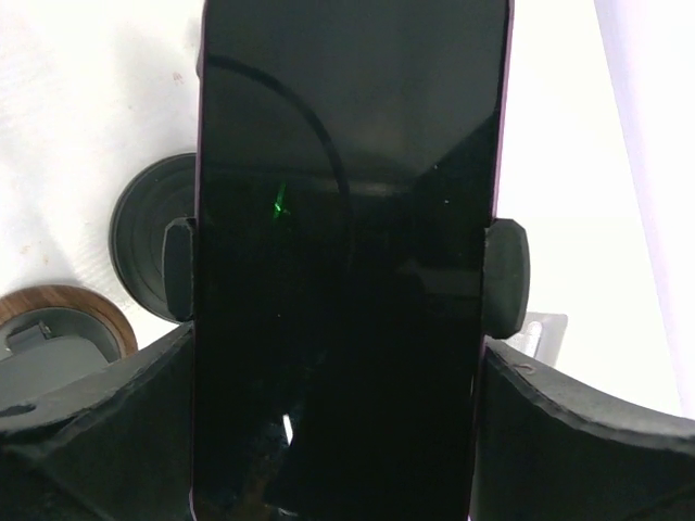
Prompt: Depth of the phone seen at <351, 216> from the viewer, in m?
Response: about 0.108 m

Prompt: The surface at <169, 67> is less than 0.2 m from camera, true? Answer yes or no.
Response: no

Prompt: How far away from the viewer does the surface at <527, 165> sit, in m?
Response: about 0.461 m

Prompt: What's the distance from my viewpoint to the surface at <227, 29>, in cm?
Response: about 10.5 cm

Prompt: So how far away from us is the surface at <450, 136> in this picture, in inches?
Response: about 4.2 in

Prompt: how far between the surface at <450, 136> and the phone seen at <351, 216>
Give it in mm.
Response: about 28 mm

